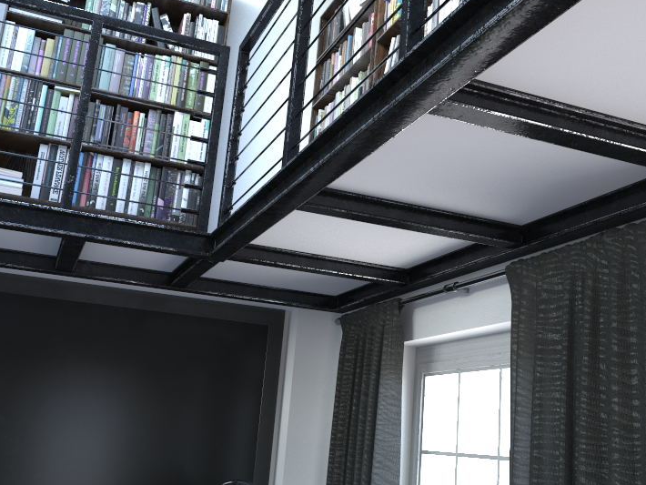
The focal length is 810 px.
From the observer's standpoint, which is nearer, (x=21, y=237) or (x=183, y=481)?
(x=21, y=237)

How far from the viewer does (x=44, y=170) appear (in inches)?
148

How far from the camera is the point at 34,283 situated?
4001 mm

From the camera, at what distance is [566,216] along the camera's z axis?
2.53 metres

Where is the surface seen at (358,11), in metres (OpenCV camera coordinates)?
(0.18, -1.20, 4.15)

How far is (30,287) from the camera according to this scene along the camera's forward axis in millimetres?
3990

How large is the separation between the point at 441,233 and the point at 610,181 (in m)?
0.62

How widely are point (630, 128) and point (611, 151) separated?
0.07 m

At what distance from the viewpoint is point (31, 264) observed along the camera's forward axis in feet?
12.7

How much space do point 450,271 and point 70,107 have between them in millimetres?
1960

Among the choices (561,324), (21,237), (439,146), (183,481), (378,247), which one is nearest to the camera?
(439,146)

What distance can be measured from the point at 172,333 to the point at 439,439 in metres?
1.50

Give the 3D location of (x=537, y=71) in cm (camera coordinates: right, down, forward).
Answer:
(44, -35, 161)

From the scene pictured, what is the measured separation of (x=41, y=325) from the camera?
398 centimetres

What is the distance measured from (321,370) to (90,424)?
3.85 feet

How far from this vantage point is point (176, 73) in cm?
404

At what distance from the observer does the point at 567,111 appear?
1.76 metres

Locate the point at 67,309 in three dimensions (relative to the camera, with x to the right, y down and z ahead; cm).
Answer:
(-125, 33, 403)

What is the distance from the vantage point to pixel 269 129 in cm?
447

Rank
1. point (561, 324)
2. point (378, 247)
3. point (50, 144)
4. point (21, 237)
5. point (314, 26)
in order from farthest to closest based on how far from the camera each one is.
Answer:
point (314, 26) > point (50, 144) > point (21, 237) > point (378, 247) > point (561, 324)

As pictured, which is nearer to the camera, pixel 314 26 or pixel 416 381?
pixel 416 381

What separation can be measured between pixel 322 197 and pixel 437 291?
912mm

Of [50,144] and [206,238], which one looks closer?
[206,238]
